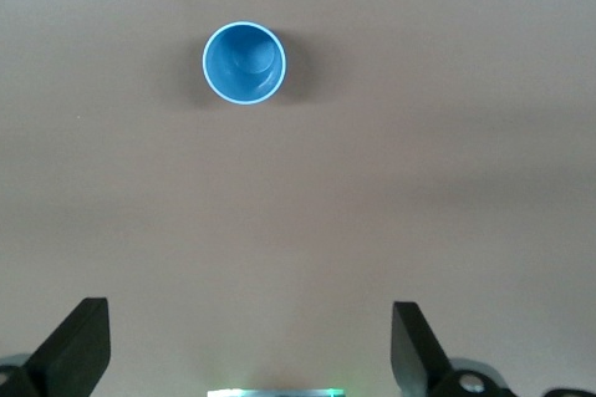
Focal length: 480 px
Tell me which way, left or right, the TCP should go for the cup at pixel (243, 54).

left

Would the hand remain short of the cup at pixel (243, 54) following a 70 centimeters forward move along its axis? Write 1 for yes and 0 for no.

0

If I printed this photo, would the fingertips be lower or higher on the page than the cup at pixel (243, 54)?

lower

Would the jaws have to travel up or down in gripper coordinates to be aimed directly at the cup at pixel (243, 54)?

up

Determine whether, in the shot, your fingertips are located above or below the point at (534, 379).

above

